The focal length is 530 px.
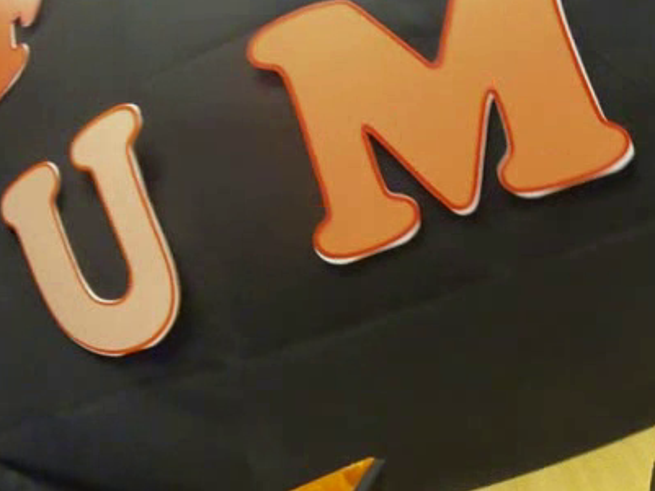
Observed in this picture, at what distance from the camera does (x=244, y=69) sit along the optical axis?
0.611m

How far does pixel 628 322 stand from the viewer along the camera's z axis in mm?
574

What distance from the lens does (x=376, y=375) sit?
2.048 feet

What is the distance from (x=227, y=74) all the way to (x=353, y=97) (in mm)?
166

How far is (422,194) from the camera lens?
595 mm

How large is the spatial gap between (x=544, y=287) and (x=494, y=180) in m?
0.161

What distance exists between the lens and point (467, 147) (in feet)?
1.890

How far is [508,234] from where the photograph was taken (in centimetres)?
58.5

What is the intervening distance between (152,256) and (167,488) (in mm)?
401

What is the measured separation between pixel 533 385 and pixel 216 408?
41.9 cm

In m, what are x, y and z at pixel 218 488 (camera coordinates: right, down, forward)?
(-0.192, 0.393, 0.694)

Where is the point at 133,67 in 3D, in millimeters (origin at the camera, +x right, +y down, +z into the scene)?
(-278, -256, 631)

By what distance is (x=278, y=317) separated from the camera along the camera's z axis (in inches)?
24.91

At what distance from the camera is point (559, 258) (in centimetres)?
57.8

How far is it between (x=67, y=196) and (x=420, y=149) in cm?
49.4

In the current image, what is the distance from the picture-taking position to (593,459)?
2.034 feet

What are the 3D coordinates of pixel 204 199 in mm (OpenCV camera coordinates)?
(-154, -62, 632)

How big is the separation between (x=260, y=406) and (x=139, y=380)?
0.611ft
